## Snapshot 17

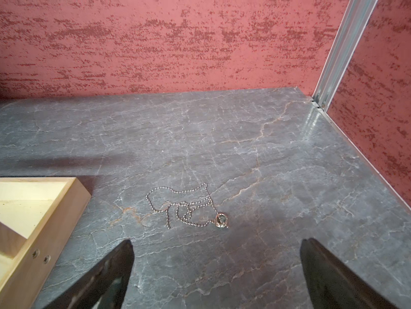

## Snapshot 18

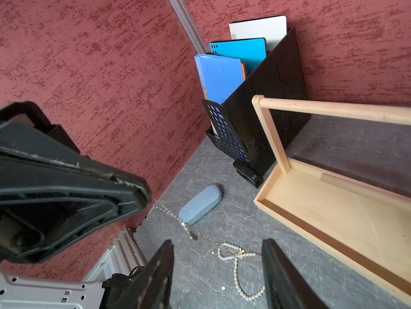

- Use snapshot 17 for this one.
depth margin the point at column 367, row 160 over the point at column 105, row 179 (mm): 62
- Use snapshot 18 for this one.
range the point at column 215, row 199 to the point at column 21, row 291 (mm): 414
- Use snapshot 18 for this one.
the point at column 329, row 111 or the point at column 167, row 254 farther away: point at column 329, row 111
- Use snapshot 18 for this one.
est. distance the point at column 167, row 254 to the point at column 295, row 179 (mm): 453
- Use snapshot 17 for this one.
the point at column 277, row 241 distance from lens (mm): 190
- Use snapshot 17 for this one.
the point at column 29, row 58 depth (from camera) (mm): 392
